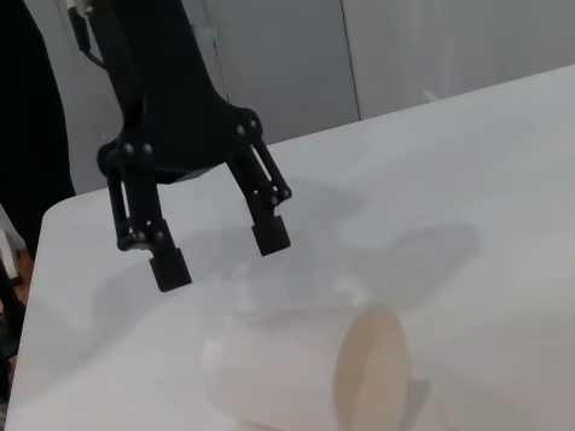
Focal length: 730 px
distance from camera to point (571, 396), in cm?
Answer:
That's 36 cm.
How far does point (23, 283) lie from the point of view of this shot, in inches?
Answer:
That's 77 in.
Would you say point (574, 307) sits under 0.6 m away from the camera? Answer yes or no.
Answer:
yes
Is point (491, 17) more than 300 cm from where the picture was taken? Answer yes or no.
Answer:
no
